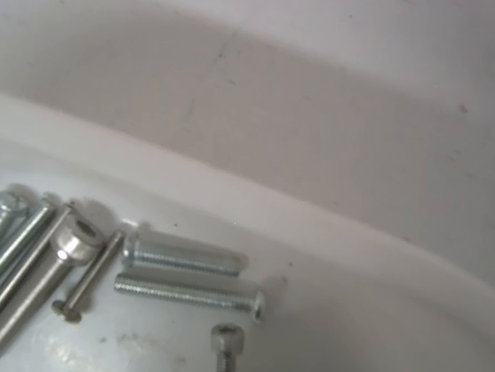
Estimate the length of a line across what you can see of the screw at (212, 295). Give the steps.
True span: about 4.2 cm
Edge pixels: (118, 275), (264, 306)
Apparent span = sqrt((264 - 118)^2 + (306 - 275)^2) = 149 px
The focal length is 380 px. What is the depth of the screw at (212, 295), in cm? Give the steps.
Distance from the camera = focal length * true span / apparent span = 380 * 4.2 / 149 = 10.7 cm
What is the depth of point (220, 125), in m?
0.114
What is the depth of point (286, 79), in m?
0.114
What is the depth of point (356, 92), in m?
0.113
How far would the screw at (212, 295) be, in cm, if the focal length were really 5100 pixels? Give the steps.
Distance from the camera = focal length * true span / apparent span = 5100 * 4.2 / 149 = 143.8 cm
